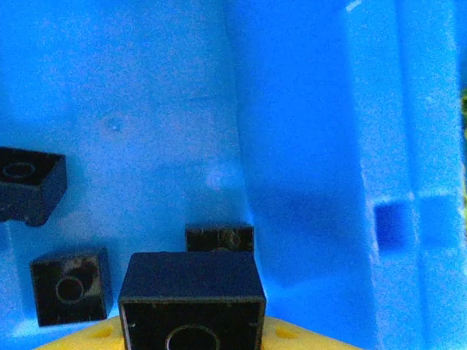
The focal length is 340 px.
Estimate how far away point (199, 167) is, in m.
0.174
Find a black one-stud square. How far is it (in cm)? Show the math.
Pixel: (192, 306)
Opposite edges: (123, 324), (261, 324)
Span in the image = 261 − 123 = 138 px
Physical span ≈ 3.2 cm
Distance from the camera = focal length × physical span / span in the image = 340 × 3.2 / 138 = 7.9 cm
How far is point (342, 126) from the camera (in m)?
0.075
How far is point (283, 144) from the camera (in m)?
0.113
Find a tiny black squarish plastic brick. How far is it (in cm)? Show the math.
Pixel: (71, 282)
Opposite edges: (33, 291), (111, 283)
Span in the image = √((111 − 33)² + (291 − 283)²) = 78 px
Physical span ≈ 3.5 cm
Distance from the camera = focal length × physical span / span in the image = 340 × 3.5 / 78 = 15.3 cm
